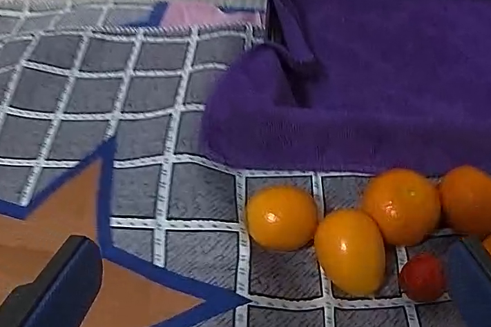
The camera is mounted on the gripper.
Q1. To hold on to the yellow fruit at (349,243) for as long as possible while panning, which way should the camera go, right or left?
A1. right

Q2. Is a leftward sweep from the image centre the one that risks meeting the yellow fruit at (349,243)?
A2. no

